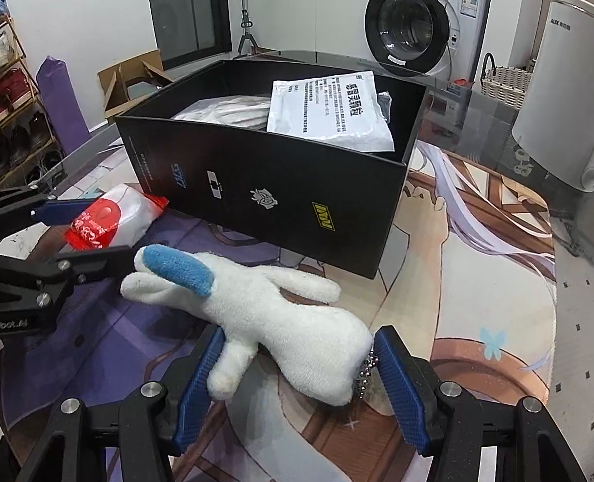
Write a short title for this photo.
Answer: Robot gripper reaching around a plush toy
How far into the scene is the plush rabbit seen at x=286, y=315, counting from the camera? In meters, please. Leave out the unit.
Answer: 0.109
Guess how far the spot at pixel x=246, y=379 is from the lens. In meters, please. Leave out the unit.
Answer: 0.121
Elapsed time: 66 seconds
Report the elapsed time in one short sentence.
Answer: The elapsed time is 66 seconds.
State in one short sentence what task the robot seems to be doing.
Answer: The robot seems to be picking up a plush toy, perhaps to put it in the black box.
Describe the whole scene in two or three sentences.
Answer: A white plush toy with a blue patch lies between blue-padded gripper fingers on a table covered with an illustrated mat. Behind it is an open black box holding white packets, and another gripper at the left is next to a red and white packet. A front-loading washing machine, a shoe rack and a cardboard box are visible in the background.
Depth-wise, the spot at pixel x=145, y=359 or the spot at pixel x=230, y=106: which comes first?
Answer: spot at pixel x=145, y=359
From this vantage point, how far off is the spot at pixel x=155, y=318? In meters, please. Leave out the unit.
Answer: 0.142
